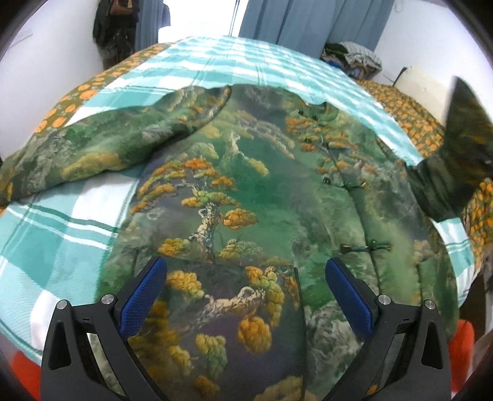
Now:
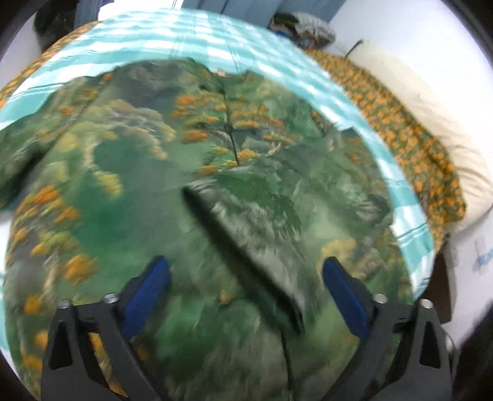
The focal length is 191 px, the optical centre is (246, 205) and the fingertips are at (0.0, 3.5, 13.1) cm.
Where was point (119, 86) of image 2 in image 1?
[240, 101]
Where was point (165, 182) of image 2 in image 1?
[299, 172]
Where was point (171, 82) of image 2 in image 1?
[277, 106]
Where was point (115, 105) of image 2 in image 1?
[243, 115]
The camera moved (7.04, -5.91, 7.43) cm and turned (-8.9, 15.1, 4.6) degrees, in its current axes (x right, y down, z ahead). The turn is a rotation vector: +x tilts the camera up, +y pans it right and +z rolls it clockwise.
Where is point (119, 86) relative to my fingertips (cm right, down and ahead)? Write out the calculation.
Same point in image 1: (240, 101)
Lens distortion: too large to triangulate
Depth by eye: about 17.4 cm
Right of the camera: about -17.1 cm
Down from the camera: about -15.9 cm
From the fingertips = (right, down, depth) - fingertips = (-17.1, -15.9, 17.4) - (0.0, 3.5, 13.1) = (-17.1, -19.4, 4.3) cm
Would closing now pinch that exact spot? no
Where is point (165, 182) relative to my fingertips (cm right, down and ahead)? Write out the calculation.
Same point in image 1: (299, 172)
Lens distortion: too large to triangulate
Depth by eye: about 15.2 cm
Right of the camera: about -7.0 cm
Down from the camera: about -2.0 cm
From the fingertips = (right, down, depth) - fingertips = (-7.0, -2.0, 15.2) - (0.0, 3.5, 13.1) = (-7.0, -5.5, 2.1) cm
Would closing now pinch that exact spot? no
